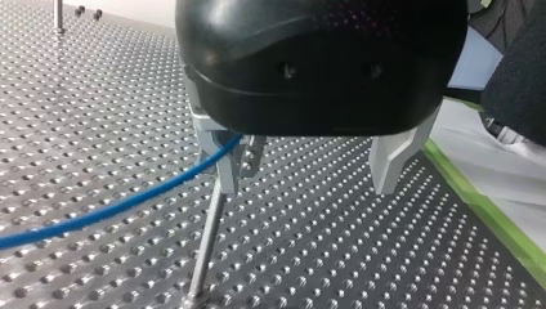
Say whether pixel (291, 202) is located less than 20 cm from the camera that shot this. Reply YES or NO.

NO.

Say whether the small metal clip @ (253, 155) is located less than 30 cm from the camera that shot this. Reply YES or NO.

YES.

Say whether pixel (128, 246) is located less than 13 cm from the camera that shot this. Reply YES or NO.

NO.

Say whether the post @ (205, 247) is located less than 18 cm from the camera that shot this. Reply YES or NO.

NO.

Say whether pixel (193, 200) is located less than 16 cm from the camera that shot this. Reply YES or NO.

NO.

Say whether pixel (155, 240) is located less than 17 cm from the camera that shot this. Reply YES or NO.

NO.

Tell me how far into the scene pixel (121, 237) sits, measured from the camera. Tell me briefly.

28.6 cm, roughly.

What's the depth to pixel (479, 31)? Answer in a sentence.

Pixel (479, 31) sits about 125.4 cm away.

